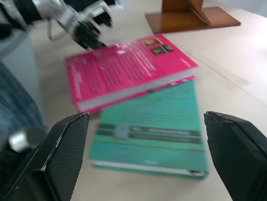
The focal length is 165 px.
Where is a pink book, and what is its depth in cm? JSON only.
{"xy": [125, 69], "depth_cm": 32.8}
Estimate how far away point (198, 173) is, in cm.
21.7
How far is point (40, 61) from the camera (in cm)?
45.0
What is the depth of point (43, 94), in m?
0.368
